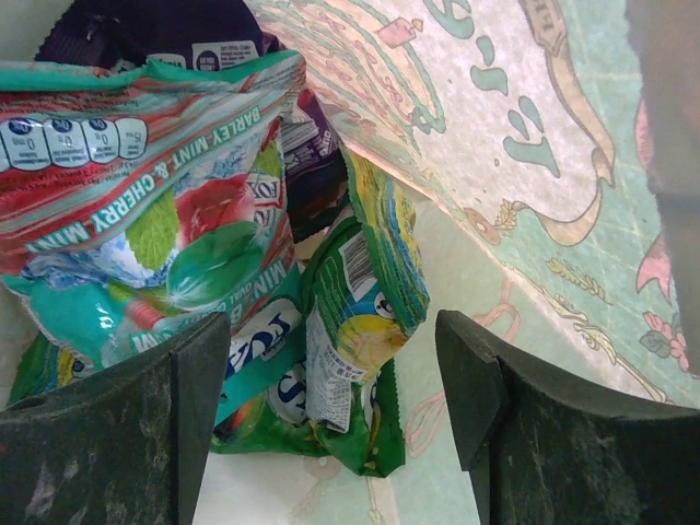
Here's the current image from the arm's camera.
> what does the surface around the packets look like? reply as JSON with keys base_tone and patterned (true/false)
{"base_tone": "pale", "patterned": true}
> Quick one: is the teal-and-red mint packet at (142, 186) leftward of the tool tip?
yep
> What side-to-side motion aligns the claw with the green snack packet at (366, 317), in millimeters? Roughly is fine.
right by 13
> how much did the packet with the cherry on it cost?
Can't tell, no price visible.
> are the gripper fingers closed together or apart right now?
The gripper fingers are apart, with a gap between them.
> How much does the wrist need to advance for the fingertips to be even with the teal-and-red mint packet at (142, 186), in millimeters? Roughly is fine. Digits only.
27
